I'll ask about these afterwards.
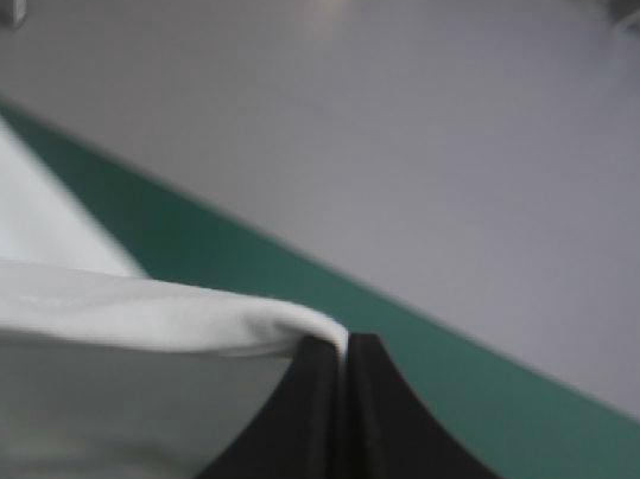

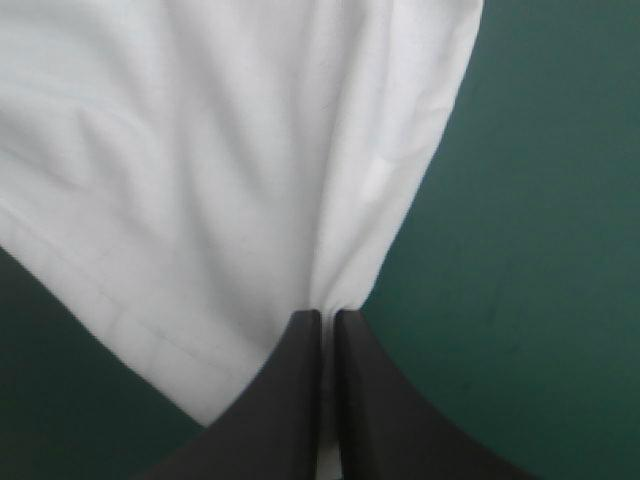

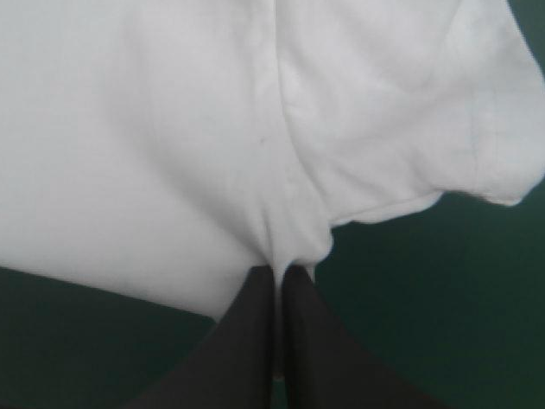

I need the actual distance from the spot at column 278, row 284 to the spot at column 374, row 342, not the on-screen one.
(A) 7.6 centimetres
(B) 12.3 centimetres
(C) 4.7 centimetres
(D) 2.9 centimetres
(B)
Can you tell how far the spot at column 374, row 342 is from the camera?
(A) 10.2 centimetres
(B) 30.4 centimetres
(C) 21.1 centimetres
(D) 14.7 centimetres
(C)
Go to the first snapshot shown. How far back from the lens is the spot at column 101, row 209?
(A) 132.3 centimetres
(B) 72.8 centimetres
(B)
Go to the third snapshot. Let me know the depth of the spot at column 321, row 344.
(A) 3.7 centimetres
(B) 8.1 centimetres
(B)
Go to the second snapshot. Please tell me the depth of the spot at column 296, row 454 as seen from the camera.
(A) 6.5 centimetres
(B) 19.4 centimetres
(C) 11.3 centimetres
(A)
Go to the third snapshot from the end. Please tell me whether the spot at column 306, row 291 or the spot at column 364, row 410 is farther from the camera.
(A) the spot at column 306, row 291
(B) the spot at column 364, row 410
(A)
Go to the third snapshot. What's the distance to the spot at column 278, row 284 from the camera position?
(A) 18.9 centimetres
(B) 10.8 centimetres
(B)
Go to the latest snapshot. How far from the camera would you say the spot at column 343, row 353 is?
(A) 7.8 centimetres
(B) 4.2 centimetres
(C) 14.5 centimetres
(A)
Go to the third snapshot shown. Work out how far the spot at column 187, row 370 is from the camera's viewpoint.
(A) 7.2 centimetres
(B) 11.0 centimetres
(A)
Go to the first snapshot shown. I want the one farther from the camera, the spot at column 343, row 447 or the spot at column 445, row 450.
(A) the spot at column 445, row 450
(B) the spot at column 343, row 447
(B)
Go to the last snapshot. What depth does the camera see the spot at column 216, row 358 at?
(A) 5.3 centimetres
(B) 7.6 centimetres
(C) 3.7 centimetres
(B)
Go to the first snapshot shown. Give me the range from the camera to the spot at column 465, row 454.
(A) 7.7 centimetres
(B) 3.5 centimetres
(A)
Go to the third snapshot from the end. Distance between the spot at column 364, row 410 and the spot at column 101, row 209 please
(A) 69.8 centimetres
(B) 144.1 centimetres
(A)
